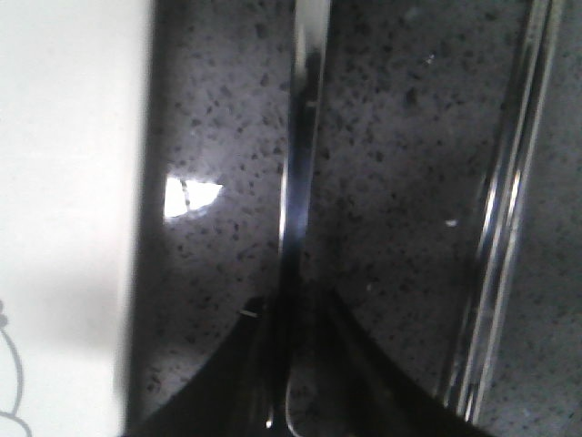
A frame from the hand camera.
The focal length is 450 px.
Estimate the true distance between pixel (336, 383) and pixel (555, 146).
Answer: 86 mm
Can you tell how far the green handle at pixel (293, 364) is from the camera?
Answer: I'd need a view that shows the green handle, and this one doesn't.
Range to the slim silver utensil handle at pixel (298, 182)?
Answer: 118 mm
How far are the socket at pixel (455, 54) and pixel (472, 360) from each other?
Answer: I can't find the socket in this picture.
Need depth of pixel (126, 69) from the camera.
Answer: 107 mm
